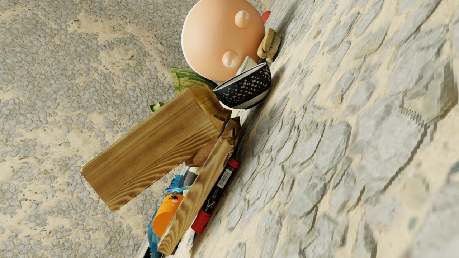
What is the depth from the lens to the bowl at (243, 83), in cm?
66.7
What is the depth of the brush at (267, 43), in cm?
87.5
